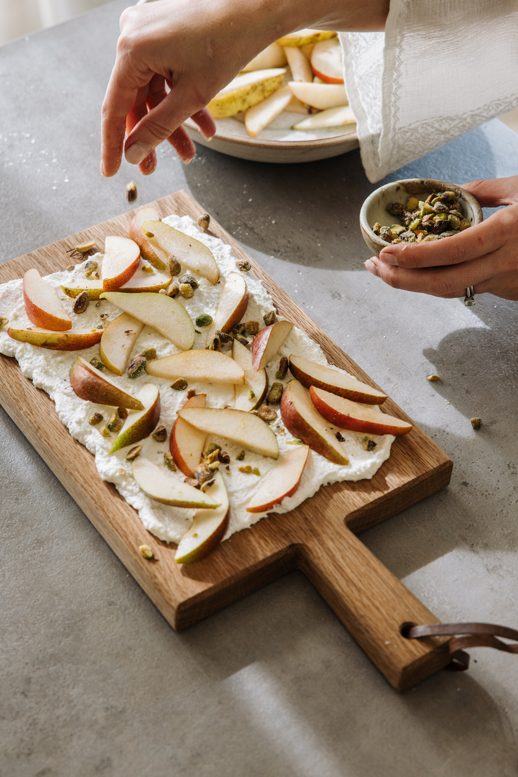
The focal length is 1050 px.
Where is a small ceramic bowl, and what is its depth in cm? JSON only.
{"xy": [403, 195], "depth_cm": 90.7}
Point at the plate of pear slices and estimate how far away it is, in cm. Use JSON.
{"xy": [285, 104], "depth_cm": 105.1}
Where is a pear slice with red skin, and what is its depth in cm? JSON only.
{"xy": [357, 415], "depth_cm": 79.6}
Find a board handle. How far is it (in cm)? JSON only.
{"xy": [373, 605], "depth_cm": 71.9}
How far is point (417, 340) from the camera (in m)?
0.916
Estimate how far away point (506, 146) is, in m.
1.113
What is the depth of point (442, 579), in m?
0.762
